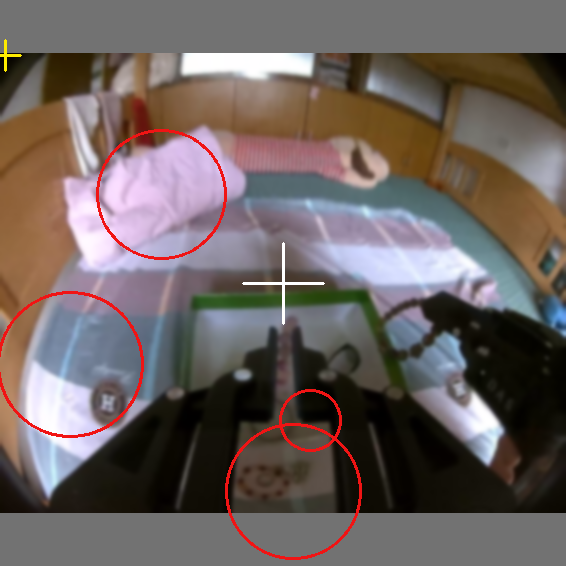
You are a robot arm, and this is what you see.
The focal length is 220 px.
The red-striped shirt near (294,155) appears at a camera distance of 87.1 cm.
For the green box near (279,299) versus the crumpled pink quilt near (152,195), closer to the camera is the green box.
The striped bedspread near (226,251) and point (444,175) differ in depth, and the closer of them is the striped bedspread near (226,251).
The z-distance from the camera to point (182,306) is 36.0 cm.
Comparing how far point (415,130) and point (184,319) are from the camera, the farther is point (415,130).
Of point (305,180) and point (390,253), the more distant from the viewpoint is point (305,180).
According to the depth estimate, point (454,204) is 104.9 cm from the camera.
